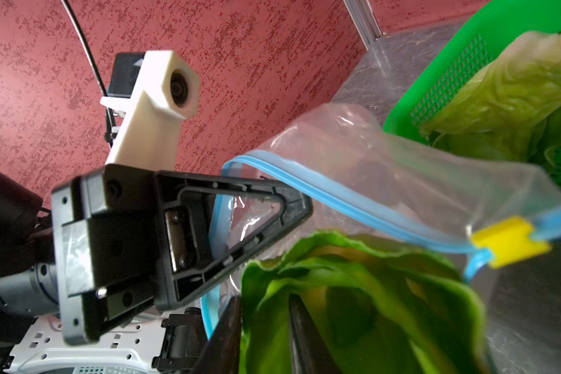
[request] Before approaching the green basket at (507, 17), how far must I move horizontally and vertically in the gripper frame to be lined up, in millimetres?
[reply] 317 to the right, 147 up
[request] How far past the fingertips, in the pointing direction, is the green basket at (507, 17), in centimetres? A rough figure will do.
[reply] 28
